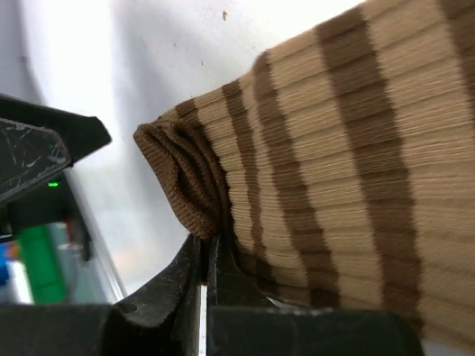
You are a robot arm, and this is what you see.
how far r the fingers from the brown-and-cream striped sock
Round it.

That's about 8cm.

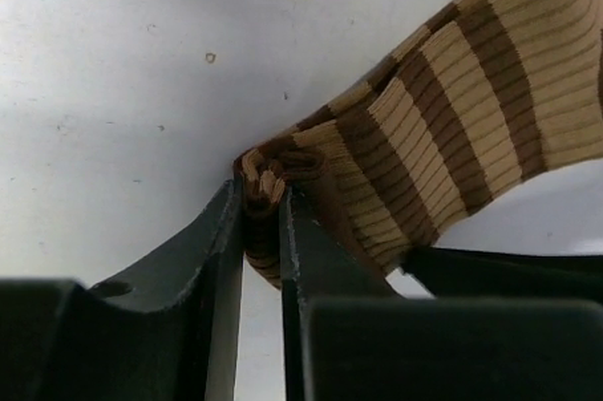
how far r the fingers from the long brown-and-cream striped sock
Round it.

That's about 9cm.

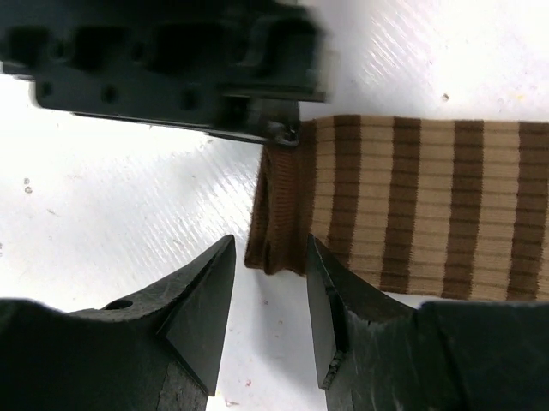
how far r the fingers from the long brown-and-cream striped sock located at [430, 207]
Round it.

That's about 7cm.

